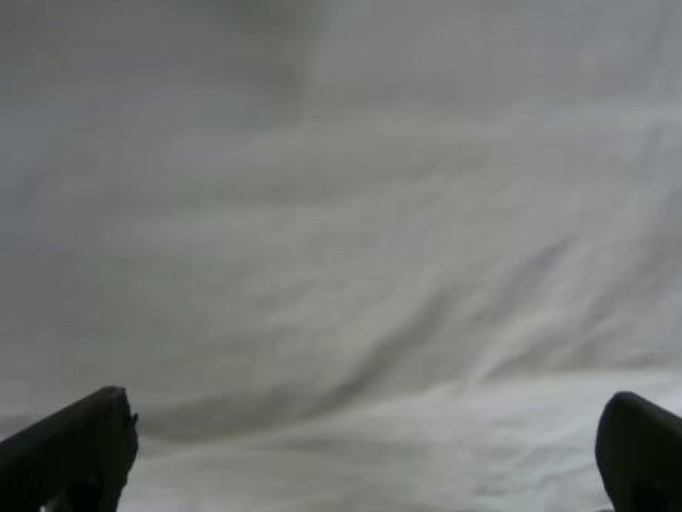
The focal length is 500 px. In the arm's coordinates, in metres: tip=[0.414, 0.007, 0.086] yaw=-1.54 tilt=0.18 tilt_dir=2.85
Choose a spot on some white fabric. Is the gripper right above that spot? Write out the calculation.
White fabric: at (378, 200)
Going straight down, the gripper lands at: (384, 174)
Gap right in the image ≈ -0.001 m
Gap up in the image ≈ -0.011 m
Image right, in the arm's axes = (cos(yaw), sin(yaw)) = (cos(-1.54), sin(-1.54)) = (0.031, -1.000)
Image up, in the arm's axes = (-sin(yaw), cos(yaw)) = (1.000, 0.031)
Move = gap right × image right + gap up × image up = -0.001 × (0.031, -1.000) + (-0.011) × (1.000, 0.031) = (-0.011, 0.001) m
Target = tip + move = (0.414, 0.007) + (-0.011, 0.001) = (0.403, 0.008) m
Distance to move = √((-0.011)² + 0.001²) = 0.011 m
Lined up (within 0.02 m)? 0.011 < 0.02, so yes
